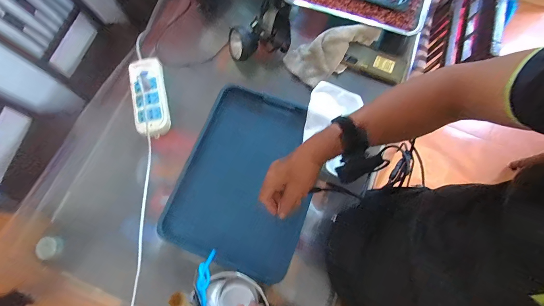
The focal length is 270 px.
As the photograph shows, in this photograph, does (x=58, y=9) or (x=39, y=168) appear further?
(x=39, y=168)

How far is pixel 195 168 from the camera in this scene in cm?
65.6

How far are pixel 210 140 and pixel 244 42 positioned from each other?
253 millimetres

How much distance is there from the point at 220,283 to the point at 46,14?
1.170m

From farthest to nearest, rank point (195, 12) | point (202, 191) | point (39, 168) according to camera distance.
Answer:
point (39, 168) → point (195, 12) → point (202, 191)

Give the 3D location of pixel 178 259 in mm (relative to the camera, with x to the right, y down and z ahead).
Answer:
(-217, 249, 638)

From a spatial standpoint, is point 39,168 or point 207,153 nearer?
point 207,153

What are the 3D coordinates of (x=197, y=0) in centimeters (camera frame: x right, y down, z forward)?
(-21.3, -43.9, 78.7)

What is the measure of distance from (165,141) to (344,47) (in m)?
0.536

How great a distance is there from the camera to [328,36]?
2.203ft

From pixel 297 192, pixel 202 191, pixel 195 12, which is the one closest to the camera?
pixel 297 192

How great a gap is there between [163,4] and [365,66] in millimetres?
601

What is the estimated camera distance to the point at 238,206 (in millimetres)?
660

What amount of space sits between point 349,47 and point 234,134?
367 mm

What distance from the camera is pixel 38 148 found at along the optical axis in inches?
45.90

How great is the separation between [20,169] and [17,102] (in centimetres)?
27.4

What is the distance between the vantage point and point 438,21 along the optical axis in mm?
767

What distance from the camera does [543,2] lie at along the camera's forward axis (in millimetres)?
1626

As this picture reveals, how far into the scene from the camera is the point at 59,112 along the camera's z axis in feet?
3.770

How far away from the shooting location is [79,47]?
44.82 inches

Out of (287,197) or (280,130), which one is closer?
(287,197)

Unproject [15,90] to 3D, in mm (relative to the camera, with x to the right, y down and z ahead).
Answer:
(-954, -231, 1017)

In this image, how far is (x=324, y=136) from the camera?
0.402m
